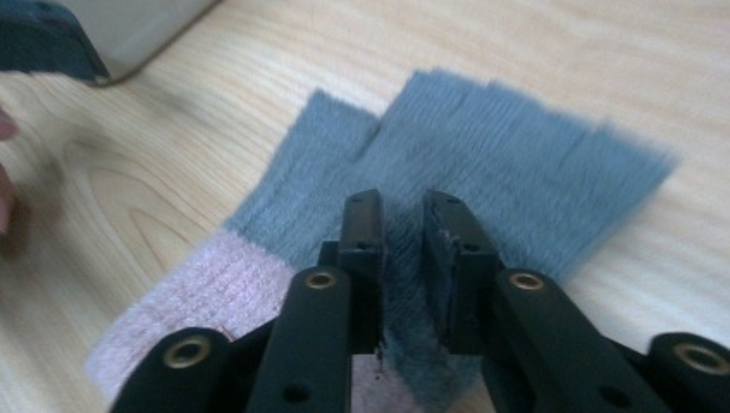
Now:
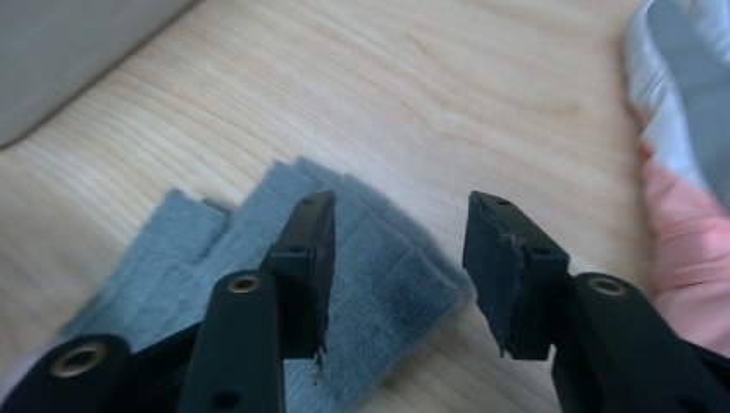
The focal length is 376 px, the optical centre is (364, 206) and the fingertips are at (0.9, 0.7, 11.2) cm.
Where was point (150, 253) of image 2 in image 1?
[300, 157]
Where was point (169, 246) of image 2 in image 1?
[322, 145]
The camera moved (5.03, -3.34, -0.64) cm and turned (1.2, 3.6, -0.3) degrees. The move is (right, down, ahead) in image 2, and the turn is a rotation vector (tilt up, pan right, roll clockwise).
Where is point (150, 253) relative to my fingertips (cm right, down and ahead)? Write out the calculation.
Same point in image 1: (300, 157)
Lens distortion: small
With the camera's turn undone = (300, 157) rotated by (-1.2, -3.6, 0.3) degrees = (276, 164)
Shift in x = 276 - 150 = 126 px
Pixels from centre = 276 - 364 = -88 px
Depth = (focal length · move right - pixels from centre · move ahead) / shift = (376 · 5.03 - (-88) · (-0.64)) / 126 = (1891.28 - 56.32) / 126 = 1834.96 / 126 = 14.6 cm
Right of the camera = (x - centre x) · depth / focal length = (150 - 364) · 14.6 / 376 = -8.3 cm
Down from the camera = (y - centre y) · depth / focal length = (253 - 206) · 14.6 / 376 = 1.8 cm
Offset = (right, down, depth) - fingertips = (-8.3, 1.8, 14.6) - (0.9, 0.7, 11.2) = (-9.2, 1.1, 3.4) cm
Between the fingers? no
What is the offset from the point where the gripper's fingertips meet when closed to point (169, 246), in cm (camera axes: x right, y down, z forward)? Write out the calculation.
Same point in image 1: (322, 145)
Lens distortion: small
With the camera's turn undone = (322, 145) rotated by (-1.2, -3.6, 0.3) degrees = (298, 152)
Shift in x = 298 - 169 = 129 px
Pixels from centre = 298 - 364 = -66 px
Depth = (focal length · move right - pixels from centre · move ahead) / shift = (376 · 5.03 - (-66) · (-0.64)) / 129 = (1891.28 - 42.24) / 129 = 1849.04 / 129 = 14.3 cm
Right of the camera = (x - centre x) · depth / focal length = (169 - 364) · 14.3 / 376 = -7.4 cm
Down from the camera = (y - centre y) · depth / focal length = (246 - 206) · 14.3 / 376 = 1.5 cm
Offset = (right, down, depth) - fingertips = (-7.4, 1.5, 14.3) - (0.9, 0.7, 11.2) = (-8.3, 0.8, 3.1) cm
Between the fingers? no
